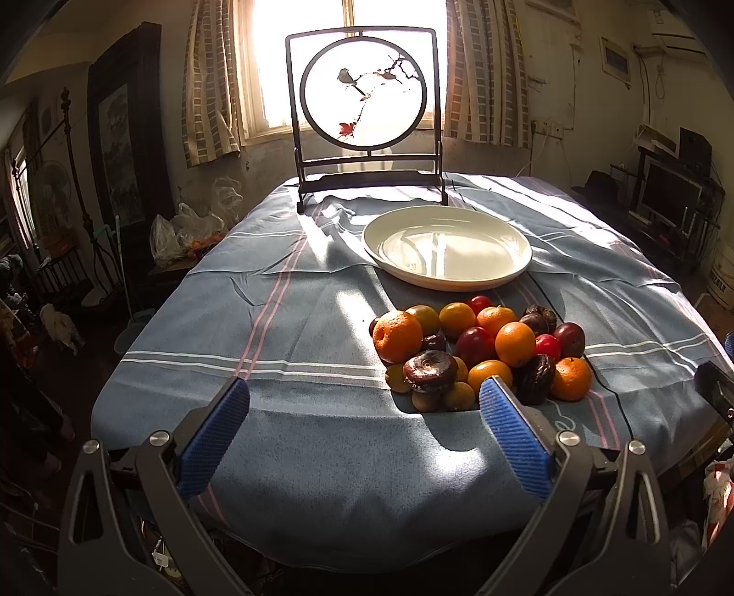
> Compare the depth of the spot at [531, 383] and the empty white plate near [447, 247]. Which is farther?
Farther: the empty white plate near [447, 247]
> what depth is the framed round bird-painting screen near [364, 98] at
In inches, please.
I'd estimate 21.1in.
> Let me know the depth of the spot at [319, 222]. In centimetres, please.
Roughly 54.5cm from the viewpoint.
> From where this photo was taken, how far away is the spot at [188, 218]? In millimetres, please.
Around 1102mm.
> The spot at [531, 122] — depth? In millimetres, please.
Roughly 1032mm.
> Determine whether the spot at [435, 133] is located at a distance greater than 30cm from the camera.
Yep.
